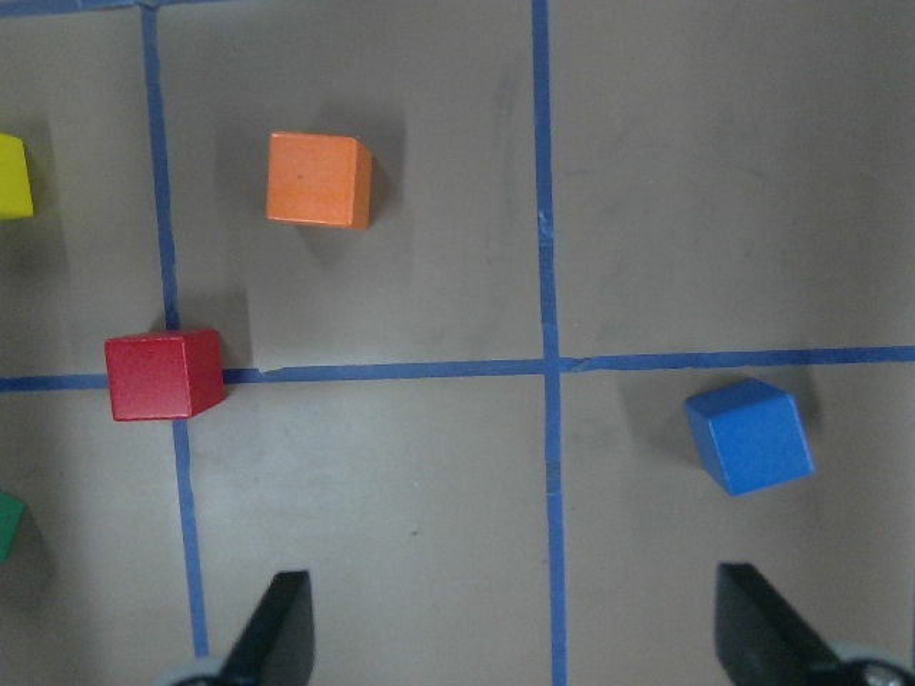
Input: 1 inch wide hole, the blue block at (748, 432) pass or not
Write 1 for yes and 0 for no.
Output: 0
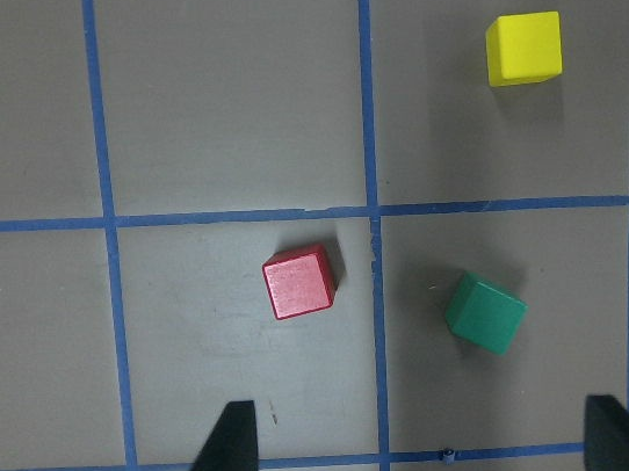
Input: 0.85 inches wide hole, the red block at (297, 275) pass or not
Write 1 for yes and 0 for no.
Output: 0
